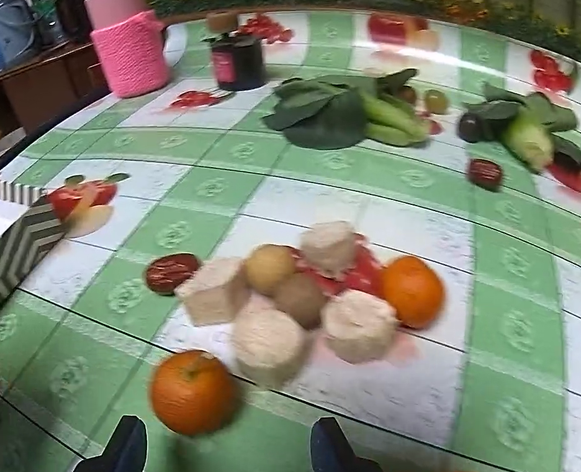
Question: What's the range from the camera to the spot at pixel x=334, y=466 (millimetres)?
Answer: 87

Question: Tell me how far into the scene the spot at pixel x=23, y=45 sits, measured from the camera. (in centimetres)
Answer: 112.3

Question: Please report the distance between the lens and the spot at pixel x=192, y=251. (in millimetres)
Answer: 204

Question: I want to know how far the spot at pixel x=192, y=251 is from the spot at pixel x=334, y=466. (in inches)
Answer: 5.7

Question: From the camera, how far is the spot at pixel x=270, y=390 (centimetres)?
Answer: 14.2

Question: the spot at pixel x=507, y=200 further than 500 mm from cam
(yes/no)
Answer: No.

